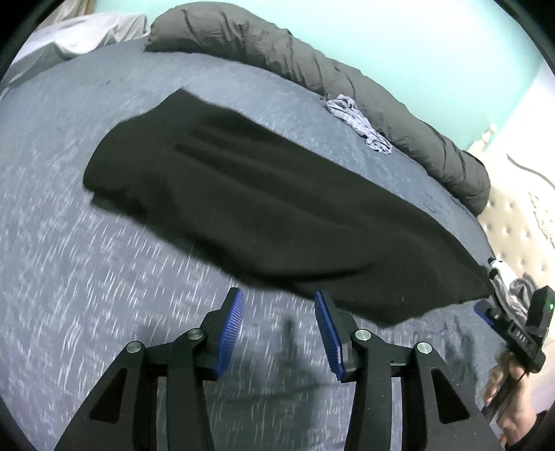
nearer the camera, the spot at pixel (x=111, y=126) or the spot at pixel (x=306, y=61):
The spot at pixel (x=111, y=126).
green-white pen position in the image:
Not in the image.
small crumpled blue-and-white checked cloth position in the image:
(x=360, y=121)
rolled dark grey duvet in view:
Yes.
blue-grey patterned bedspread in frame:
Yes.
